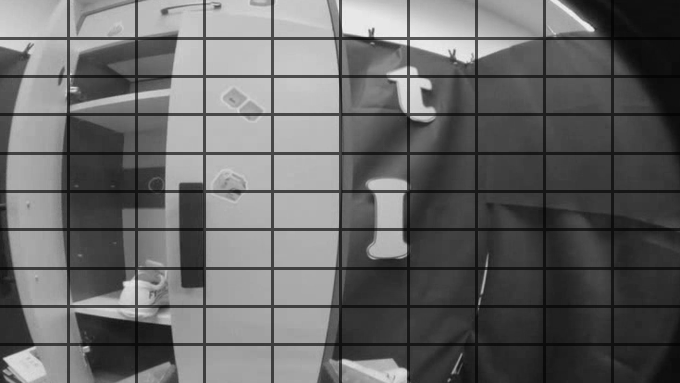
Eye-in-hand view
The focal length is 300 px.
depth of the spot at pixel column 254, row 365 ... 38.5 cm
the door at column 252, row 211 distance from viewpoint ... 39.3 cm
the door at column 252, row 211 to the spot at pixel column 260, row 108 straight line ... 16.9 cm
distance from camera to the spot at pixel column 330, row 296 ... 45.9 cm
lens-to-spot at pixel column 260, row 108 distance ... 40.1 cm
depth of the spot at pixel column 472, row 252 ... 108.4 cm
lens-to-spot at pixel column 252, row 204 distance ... 39.4 cm
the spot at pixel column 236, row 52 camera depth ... 39.0 cm
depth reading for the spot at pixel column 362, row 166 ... 106.3 cm
